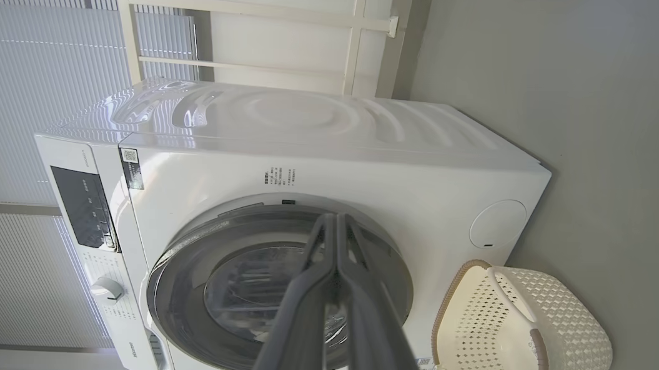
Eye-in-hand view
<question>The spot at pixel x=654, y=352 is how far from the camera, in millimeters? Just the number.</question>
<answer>350</answer>
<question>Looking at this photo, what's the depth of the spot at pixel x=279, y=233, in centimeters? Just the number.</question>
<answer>41.8</answer>
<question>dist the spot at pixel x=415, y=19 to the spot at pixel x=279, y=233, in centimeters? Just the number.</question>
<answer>89.3</answer>
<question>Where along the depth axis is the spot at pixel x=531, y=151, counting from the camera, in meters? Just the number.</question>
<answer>0.545</answer>
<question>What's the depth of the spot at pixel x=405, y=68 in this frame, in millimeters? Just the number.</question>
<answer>1031</answer>
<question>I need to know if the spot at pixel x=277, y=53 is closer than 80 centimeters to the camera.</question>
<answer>No</answer>
